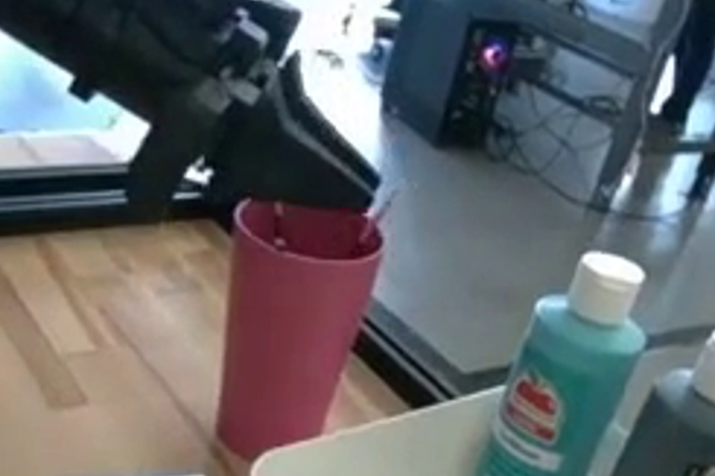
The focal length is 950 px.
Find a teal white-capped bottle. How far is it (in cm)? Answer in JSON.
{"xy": [585, 343], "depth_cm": 40.3}
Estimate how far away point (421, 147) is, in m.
3.57
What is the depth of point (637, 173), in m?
3.56
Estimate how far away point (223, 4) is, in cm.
41.3
